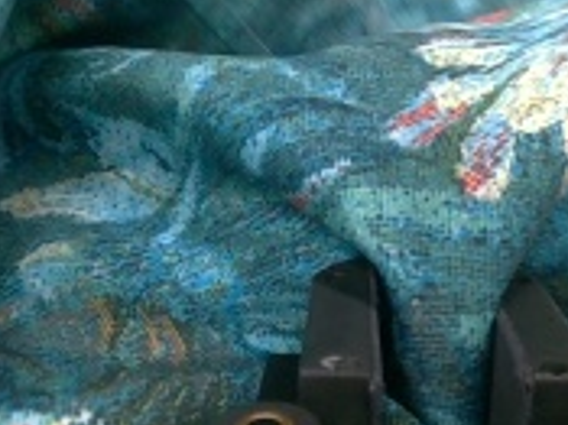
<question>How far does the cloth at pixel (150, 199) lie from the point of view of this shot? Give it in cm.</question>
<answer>13.7</answer>
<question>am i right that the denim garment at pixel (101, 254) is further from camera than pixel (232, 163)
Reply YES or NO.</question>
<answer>not found</answer>
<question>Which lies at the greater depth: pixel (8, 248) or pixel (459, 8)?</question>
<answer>pixel (459, 8)</answer>
